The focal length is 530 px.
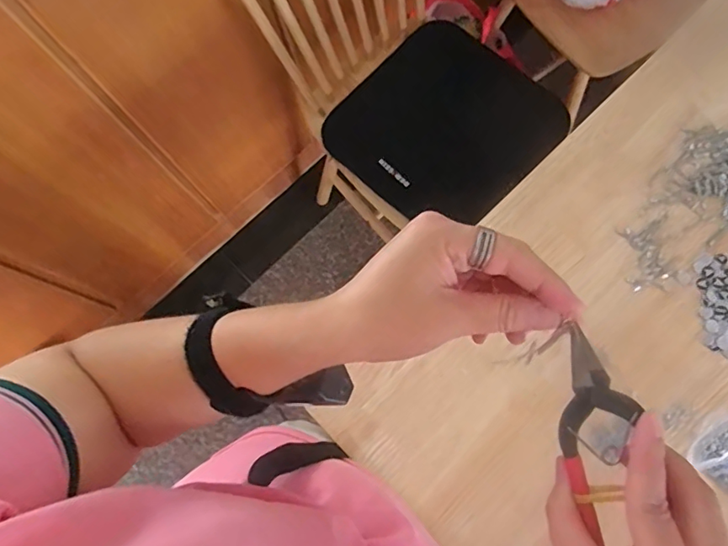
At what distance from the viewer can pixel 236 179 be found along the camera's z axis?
1.281 m

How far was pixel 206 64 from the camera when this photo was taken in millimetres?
988

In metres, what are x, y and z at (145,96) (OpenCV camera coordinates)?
(-0.375, -0.304, 0.962)

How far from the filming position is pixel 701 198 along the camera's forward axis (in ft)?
2.065

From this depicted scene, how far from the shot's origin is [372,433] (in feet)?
1.967

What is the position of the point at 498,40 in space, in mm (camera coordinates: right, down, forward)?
(326, -557, 1276)

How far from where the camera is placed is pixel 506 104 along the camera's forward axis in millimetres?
1052

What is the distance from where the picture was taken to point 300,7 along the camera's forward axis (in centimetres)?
94.9

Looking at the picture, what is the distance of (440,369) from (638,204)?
0.324 m

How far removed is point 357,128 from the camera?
109.5cm

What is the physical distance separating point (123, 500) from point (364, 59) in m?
0.987

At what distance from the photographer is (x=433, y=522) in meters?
0.556

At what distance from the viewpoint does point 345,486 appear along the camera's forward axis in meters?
0.455

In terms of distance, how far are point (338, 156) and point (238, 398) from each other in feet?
2.711

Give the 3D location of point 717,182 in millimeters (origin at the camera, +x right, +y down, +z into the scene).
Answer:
(440, -112, 631)

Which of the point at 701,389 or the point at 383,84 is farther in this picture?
the point at 383,84

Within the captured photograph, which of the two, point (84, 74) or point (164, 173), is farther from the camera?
point (164, 173)

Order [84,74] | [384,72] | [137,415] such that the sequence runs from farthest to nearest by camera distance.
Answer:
[384,72]
[84,74]
[137,415]

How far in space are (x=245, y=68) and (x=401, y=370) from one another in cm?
70.9

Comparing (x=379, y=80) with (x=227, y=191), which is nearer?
(x=379, y=80)

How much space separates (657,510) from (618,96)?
61.6cm

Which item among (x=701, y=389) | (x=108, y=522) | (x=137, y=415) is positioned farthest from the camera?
(x=701, y=389)

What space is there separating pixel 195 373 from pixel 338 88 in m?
0.881
